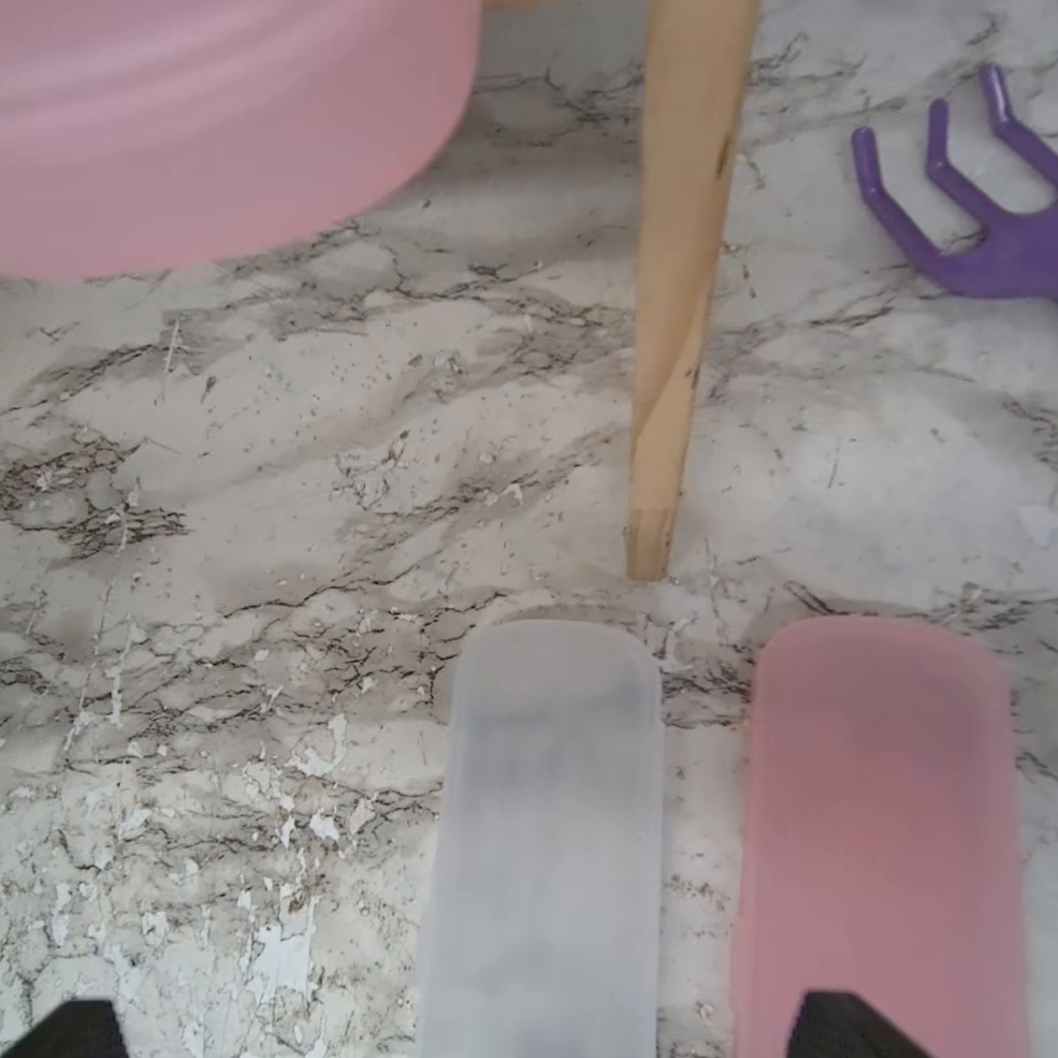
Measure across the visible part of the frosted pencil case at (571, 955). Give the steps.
Real size ≈ 8.2 cm
Opposite edges: (418, 947), (658, 960)
Size in pixels = √((658 - 418)² + (960 - 947)²) = 240 px
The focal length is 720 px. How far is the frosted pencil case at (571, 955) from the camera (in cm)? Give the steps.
Depth = focal length × real size / size in pixels = 720 × 8.2 / 240 = 24.6 cm
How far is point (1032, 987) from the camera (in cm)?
21.7
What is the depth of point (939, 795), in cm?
23.4
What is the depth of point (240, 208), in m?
0.07
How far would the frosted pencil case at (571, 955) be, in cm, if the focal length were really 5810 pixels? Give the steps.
Depth = focal length × real size / size in pixels = 5810 × 8.2 / 240 = 198.5 cm
